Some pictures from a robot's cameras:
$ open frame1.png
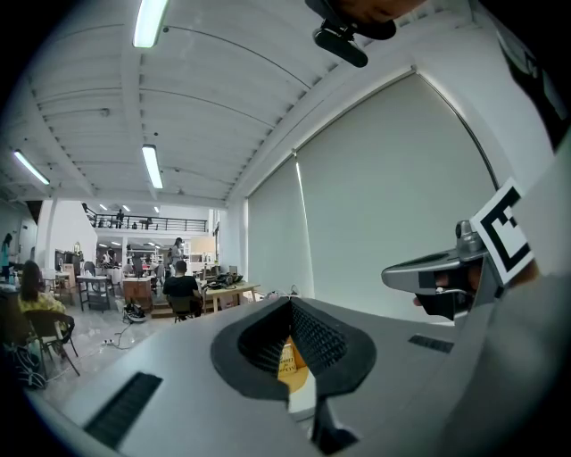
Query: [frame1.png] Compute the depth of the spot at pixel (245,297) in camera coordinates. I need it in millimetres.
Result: 2425
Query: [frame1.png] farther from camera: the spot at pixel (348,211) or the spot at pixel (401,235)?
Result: spot at pixel (348,211)
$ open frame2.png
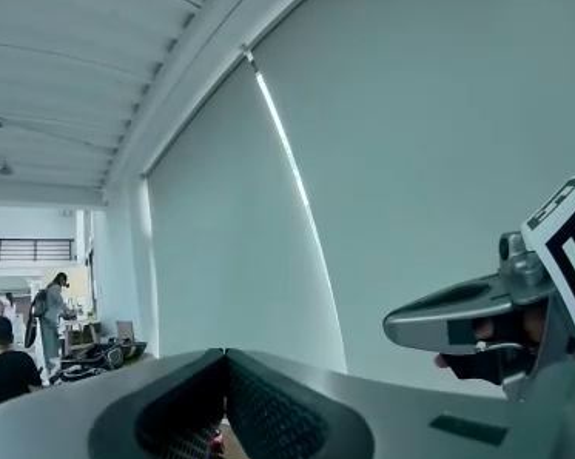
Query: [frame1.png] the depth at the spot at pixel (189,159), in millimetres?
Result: 1817
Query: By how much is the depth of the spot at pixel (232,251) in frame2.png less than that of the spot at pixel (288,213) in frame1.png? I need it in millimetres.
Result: 465
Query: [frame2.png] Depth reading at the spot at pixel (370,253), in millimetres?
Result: 907
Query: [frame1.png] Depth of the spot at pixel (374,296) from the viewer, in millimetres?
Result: 926
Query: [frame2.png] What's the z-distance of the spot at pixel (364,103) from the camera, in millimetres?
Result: 906
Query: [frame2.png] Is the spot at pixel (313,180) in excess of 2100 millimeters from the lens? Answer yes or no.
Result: No.
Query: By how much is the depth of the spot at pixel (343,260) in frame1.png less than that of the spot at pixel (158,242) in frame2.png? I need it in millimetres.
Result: 697
